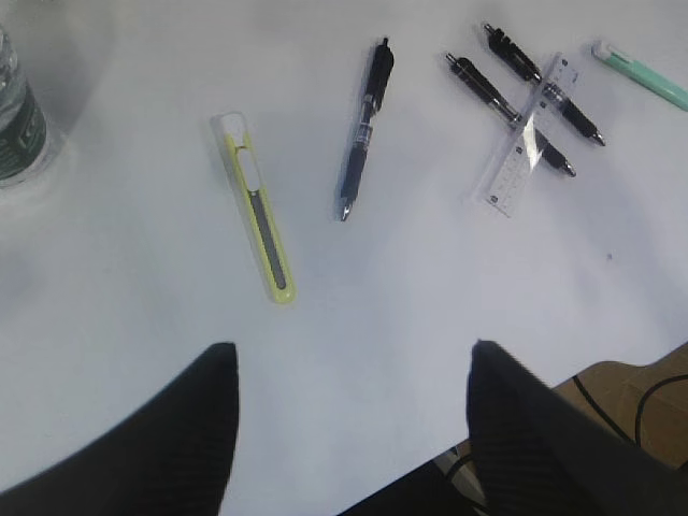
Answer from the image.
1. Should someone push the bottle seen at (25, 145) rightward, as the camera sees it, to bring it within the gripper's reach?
yes
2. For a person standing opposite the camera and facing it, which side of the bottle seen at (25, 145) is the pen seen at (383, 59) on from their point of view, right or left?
left
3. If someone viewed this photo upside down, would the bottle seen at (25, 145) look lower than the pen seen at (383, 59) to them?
no
